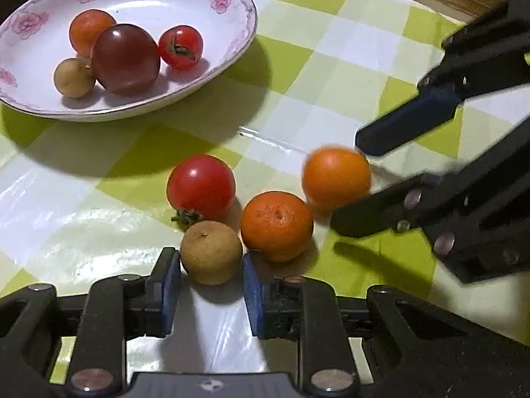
If you kept only the pixel columns with index above width / 2, would the cherry tomato near <182, 41> still be visible? Answer: no
Picture a shutter sliding down over the image from the top. Which gets covered first: the cherry tomato near <182, 41> or the dark red tomato near <200, 189>? Answer: the cherry tomato
